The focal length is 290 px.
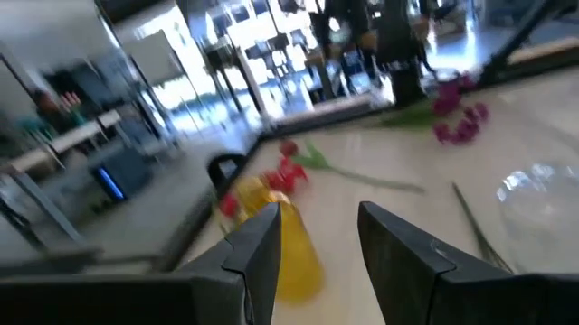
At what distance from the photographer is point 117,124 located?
11.419 ft

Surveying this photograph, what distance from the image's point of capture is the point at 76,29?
11.829 feet

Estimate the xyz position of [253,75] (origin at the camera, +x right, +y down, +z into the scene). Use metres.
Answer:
(-0.519, -1.213, 3.936)

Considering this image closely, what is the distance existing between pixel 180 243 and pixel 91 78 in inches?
159.70

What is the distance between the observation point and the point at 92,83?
11.726 feet

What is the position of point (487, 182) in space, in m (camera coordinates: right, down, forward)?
(0.240, 0.021, 0.358)

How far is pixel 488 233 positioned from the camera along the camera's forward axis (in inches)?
11.61

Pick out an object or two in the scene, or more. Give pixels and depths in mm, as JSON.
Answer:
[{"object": "yellow vase", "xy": [289, 248], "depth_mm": 275}]

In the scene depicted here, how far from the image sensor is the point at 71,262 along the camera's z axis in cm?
239.2

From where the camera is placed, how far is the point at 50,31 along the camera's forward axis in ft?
11.33

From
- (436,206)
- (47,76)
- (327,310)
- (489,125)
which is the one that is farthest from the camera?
(47,76)

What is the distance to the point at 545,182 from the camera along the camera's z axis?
0.21 metres

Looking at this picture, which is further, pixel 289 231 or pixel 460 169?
pixel 460 169

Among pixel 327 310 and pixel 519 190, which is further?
pixel 327 310

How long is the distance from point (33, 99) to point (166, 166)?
1.53 meters

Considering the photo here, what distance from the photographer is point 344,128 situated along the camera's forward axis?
66.2cm

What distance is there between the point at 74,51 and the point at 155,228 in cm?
278.7

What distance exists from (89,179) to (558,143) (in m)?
4.00
